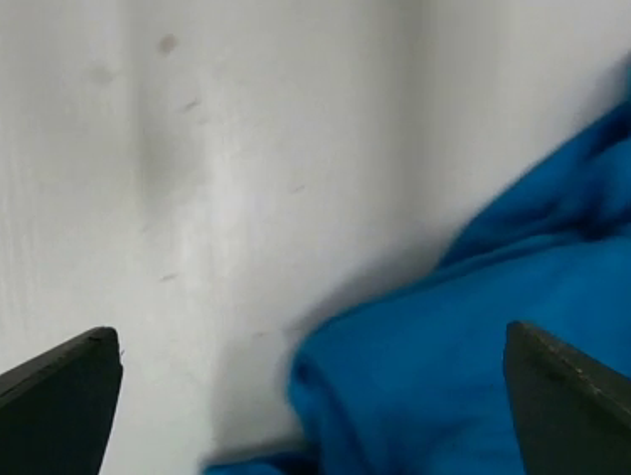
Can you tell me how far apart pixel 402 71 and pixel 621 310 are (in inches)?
6.14

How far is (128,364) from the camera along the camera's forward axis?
283mm

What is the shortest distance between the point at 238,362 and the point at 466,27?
0.18 meters

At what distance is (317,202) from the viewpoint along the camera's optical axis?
0.30 m

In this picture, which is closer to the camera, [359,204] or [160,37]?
[160,37]

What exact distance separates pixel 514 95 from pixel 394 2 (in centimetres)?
7.8

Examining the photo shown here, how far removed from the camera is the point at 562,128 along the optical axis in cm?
33.8

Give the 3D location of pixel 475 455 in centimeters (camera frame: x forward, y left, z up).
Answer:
(31.4, -7.7, -10.5)

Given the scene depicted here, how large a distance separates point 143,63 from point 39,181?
2.33 inches

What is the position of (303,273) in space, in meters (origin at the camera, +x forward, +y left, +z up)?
(0.303, 0.005, -0.017)

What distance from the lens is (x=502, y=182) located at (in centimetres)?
33.2

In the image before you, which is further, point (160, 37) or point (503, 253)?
point (503, 253)

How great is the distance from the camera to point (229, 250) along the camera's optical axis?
0.941 feet

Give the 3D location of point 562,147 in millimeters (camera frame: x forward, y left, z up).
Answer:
(339, -127, 46)

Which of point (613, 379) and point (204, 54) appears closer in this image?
point (613, 379)

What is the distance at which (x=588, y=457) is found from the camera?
0.323 ft

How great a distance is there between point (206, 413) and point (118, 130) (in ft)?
0.43

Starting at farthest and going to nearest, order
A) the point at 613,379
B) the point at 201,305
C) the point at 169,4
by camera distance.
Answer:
the point at 201,305 → the point at 169,4 → the point at 613,379

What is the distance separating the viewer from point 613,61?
34.0 centimetres

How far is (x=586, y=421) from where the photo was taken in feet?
0.32

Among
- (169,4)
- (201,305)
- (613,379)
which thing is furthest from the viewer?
(201,305)

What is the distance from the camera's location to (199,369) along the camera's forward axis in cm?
29.5
